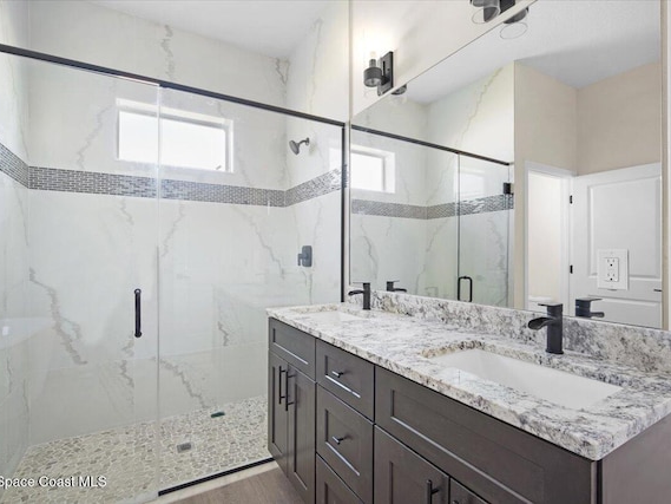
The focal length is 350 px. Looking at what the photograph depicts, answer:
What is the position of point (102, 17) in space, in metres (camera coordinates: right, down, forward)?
(-1.67, -1.67, 2.43)

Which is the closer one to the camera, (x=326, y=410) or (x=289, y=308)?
(x=326, y=410)

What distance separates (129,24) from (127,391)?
2.57m

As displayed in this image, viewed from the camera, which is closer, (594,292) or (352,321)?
(594,292)

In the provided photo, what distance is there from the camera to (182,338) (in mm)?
2322

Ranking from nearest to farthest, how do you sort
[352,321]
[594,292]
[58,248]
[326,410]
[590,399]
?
[590,399] → [594,292] → [326,410] → [352,321] → [58,248]

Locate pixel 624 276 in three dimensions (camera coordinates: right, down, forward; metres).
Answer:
(0.85, 0.07, 1.06)

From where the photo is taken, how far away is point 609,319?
42.5 inches

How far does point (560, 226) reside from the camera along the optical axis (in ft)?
3.97

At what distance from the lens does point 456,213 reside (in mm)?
1603

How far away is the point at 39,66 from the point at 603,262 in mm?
2894

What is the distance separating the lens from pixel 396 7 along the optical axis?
1.91 m

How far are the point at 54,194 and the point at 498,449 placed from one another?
2551 mm

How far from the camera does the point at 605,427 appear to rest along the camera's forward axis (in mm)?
642

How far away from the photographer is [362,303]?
2159 millimetres

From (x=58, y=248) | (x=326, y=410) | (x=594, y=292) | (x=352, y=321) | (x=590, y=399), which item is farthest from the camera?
(x=58, y=248)

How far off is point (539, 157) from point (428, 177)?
54 cm

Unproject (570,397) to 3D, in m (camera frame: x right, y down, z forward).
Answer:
(0.65, 0.40, 0.98)

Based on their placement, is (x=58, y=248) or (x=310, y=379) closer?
(x=310, y=379)

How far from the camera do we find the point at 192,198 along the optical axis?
2.39m

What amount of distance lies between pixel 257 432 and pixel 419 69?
2.36 meters

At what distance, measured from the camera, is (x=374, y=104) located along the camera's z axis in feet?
6.85

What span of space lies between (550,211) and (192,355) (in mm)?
2230
